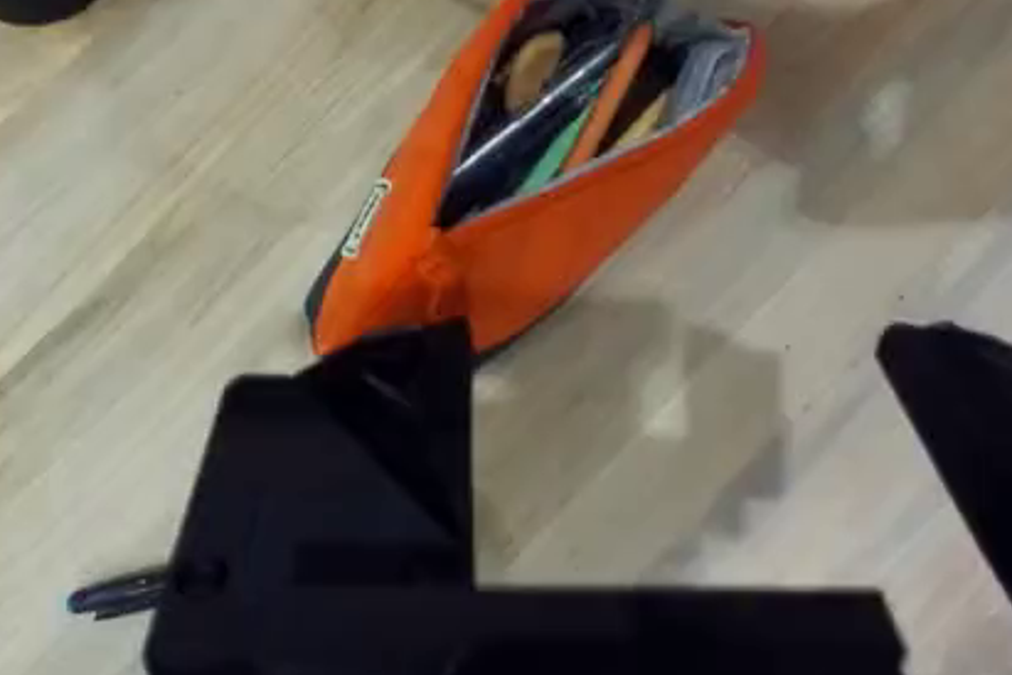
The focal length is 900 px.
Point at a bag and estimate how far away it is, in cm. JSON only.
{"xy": [506, 153], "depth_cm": 39.4}
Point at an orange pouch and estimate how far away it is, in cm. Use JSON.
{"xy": [488, 269], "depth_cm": 34.7}
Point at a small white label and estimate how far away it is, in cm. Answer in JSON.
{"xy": [385, 183], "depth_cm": 37.0}
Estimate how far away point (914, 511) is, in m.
0.410
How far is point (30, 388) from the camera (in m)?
0.420
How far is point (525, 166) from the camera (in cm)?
39.7
